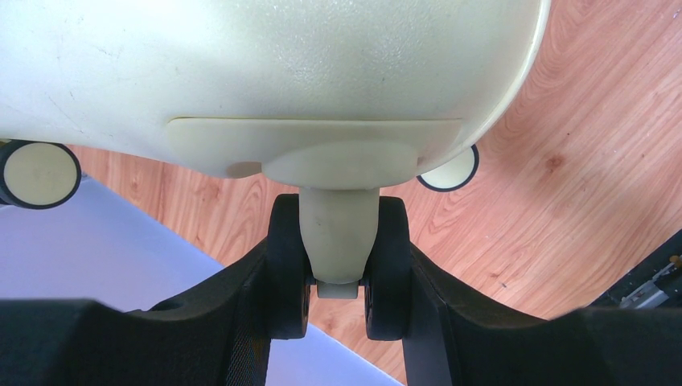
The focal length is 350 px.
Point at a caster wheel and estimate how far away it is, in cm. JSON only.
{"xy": [387, 279], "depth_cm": 10.6}
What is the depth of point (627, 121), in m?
0.277
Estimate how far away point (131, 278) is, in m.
0.490
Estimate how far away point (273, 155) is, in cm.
7.8
